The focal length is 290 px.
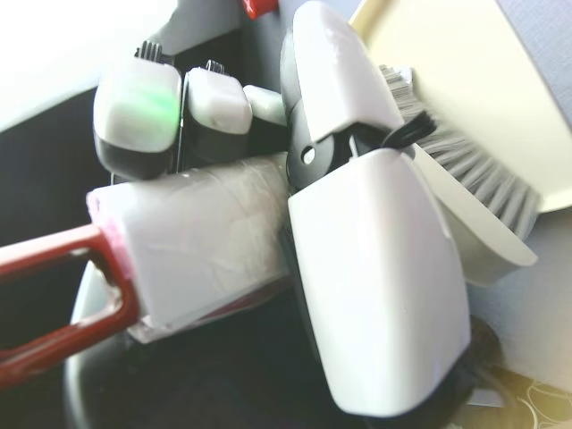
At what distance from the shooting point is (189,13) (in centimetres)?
37.8

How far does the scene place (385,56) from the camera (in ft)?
0.729

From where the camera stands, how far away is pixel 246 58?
0.522 m

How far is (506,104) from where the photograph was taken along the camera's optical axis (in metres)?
0.168

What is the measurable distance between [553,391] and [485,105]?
301 mm

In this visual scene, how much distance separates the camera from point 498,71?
163mm

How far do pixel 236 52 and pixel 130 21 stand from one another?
0.200 meters

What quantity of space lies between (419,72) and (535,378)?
339mm

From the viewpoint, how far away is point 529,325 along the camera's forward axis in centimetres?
25.8

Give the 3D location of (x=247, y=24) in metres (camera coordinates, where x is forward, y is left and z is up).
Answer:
(0.438, 0.066, 0.313)

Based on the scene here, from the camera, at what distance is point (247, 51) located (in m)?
0.501

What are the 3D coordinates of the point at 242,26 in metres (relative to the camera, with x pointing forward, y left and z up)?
(0.453, 0.076, 0.321)

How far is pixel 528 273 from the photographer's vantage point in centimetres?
22.9

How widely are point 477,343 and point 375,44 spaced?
0.323 meters

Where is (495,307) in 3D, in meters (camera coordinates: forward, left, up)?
(0.289, -0.217, -0.089)

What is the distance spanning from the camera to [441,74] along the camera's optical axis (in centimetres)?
19.1
